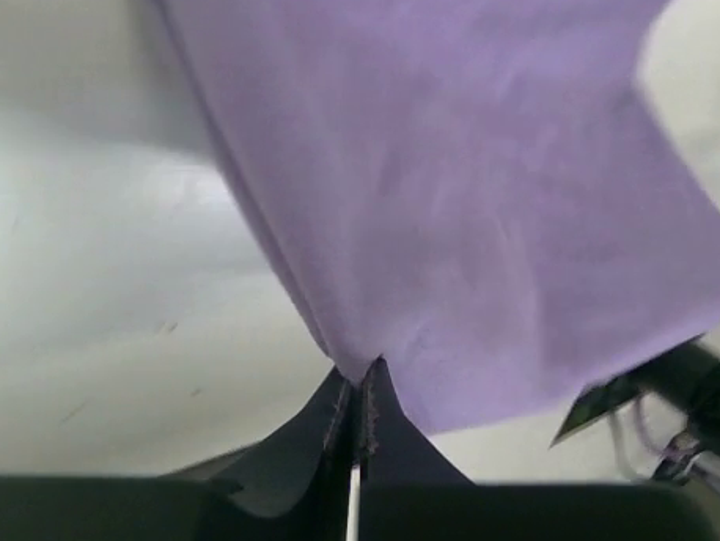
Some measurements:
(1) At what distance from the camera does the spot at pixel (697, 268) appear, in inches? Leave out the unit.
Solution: 11.0
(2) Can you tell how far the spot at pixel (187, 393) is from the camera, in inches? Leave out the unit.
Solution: 10.3
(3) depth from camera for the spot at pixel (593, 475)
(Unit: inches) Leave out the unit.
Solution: 26.5
